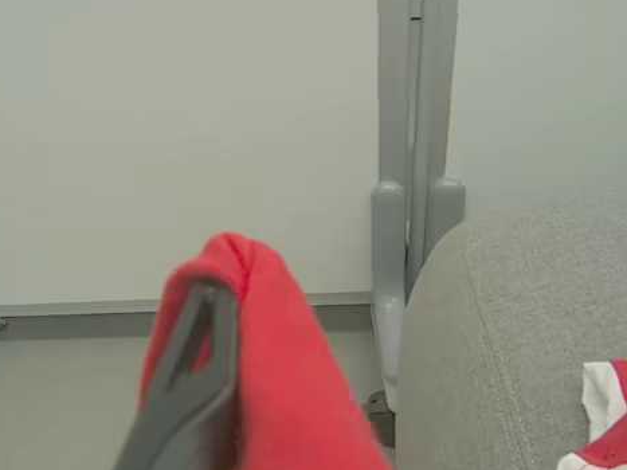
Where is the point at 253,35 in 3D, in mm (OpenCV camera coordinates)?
(-65, -215, 711)

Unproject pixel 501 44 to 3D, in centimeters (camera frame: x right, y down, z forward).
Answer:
(19.4, -19.8, 72.2)

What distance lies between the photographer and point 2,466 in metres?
0.739

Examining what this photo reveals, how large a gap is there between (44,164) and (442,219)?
1.594ft

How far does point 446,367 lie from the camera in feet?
1.426

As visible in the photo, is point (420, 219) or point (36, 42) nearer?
point (36, 42)

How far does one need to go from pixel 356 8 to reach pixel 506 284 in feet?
1.244

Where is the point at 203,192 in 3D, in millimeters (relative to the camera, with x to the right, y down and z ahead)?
(-135, -52, 803)

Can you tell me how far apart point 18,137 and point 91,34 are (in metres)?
0.164

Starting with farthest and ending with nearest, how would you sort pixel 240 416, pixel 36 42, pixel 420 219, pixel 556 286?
1. pixel 420 219
2. pixel 36 42
3. pixel 556 286
4. pixel 240 416

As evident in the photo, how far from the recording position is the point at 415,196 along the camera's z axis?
2.655 ft

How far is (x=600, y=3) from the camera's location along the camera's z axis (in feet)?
2.305

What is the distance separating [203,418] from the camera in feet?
0.253

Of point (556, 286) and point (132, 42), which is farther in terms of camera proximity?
point (132, 42)

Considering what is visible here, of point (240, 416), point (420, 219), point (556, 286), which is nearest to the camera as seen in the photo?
point (240, 416)

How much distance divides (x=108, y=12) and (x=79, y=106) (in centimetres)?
11.6

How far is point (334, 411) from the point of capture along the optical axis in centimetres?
8.0

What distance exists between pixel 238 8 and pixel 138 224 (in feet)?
0.974

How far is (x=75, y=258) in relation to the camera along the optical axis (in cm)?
84.6

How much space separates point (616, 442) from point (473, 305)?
170mm

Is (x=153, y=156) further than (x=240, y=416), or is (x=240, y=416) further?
(x=153, y=156)

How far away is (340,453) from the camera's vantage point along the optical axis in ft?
0.243

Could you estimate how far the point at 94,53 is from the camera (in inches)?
28.06
